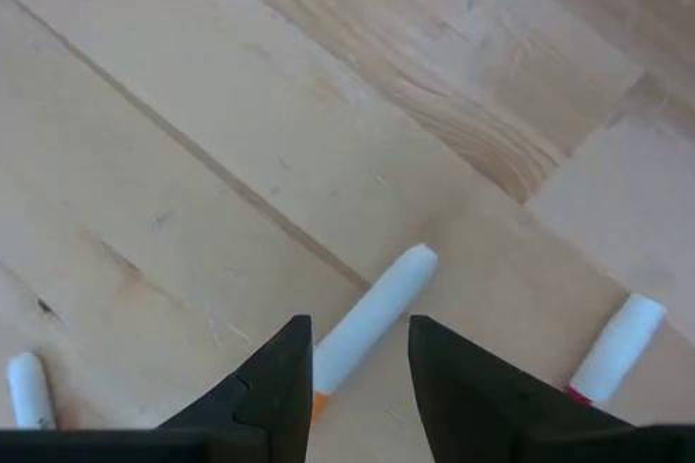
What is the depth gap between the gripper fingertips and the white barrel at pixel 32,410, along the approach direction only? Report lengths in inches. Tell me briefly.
Roughly 1.1 inches ahead of the tips.
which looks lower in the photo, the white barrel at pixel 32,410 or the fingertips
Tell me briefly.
In the photo, the white barrel at pixel 32,410 appears lower than the fingertips.
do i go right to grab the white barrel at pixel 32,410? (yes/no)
no
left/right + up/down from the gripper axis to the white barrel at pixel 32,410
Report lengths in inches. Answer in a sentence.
Move 4.2 inches to the left and 1.9 inches down.
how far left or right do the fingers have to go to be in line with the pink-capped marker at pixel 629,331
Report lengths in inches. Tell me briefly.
Around 2.9 inches to the right.
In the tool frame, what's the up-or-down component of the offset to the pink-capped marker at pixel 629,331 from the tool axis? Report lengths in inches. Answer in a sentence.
Go 0.3 inches down.
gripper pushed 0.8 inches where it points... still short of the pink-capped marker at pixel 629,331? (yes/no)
no
